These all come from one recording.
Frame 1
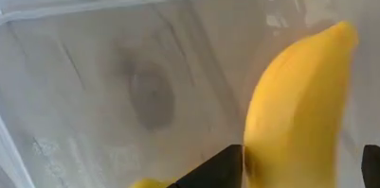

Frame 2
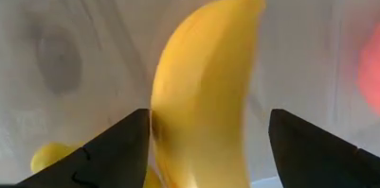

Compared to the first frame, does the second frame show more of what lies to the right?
yes
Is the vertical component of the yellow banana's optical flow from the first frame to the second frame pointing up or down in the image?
up
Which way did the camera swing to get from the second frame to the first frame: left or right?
left
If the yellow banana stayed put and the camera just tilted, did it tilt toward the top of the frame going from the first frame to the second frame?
no
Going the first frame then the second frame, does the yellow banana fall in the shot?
no
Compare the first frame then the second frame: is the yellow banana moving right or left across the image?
left
